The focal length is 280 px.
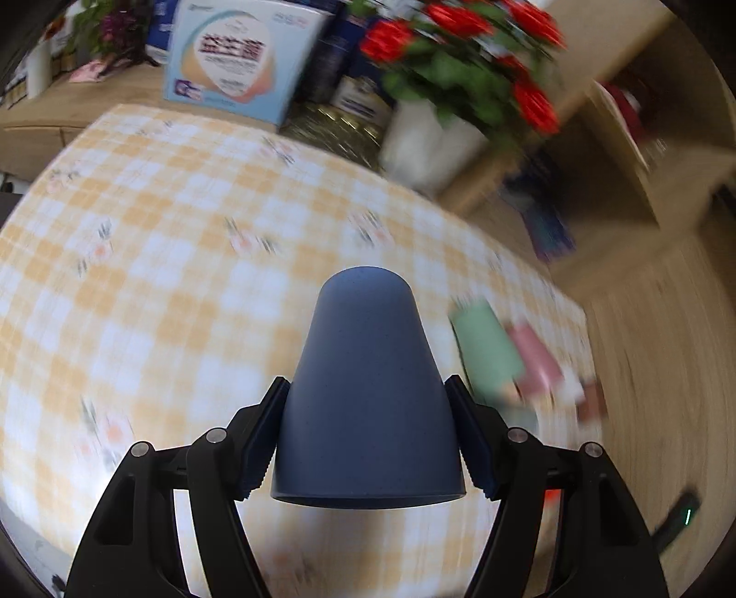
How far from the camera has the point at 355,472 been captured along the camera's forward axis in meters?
0.066

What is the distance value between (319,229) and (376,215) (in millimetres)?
99

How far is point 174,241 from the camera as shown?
236mm

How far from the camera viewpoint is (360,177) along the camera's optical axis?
414 millimetres

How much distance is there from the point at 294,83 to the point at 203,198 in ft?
0.922

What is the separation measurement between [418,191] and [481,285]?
8.08 inches

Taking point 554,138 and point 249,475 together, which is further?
point 554,138

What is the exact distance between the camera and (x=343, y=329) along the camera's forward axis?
104 mm

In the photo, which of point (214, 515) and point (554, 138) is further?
point (554, 138)

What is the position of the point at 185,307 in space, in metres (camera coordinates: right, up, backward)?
(-0.163, -0.002, -0.219)

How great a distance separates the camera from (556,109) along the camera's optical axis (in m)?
0.265

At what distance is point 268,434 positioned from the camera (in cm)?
8.3

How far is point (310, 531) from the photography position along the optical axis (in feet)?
0.597

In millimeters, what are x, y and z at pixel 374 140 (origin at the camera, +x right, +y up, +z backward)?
(17, 358, -539)

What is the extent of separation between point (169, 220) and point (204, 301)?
0.110 meters

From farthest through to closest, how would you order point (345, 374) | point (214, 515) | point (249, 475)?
point (345, 374)
point (249, 475)
point (214, 515)

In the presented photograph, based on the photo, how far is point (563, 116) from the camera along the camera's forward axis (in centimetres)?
26.4

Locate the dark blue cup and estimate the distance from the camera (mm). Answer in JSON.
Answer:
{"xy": [368, 405], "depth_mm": 81}
